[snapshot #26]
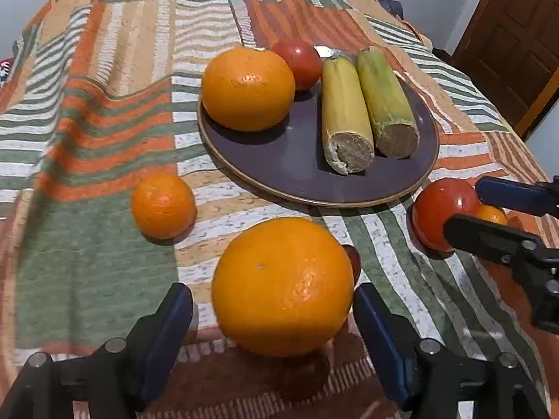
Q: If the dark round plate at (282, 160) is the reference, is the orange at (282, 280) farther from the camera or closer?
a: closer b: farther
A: a
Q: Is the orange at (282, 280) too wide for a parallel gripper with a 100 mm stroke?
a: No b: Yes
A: a
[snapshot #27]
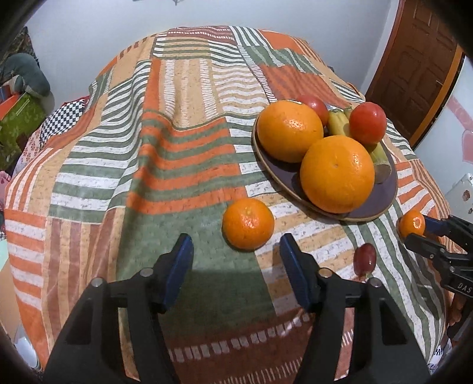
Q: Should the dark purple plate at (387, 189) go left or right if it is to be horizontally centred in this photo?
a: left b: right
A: a
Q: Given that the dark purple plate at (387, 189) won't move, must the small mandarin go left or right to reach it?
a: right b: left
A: a
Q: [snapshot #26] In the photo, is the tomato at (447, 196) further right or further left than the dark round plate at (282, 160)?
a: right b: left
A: a
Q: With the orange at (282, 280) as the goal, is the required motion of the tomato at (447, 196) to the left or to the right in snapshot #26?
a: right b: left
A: b
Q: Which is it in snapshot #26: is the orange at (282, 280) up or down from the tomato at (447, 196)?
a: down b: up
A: a
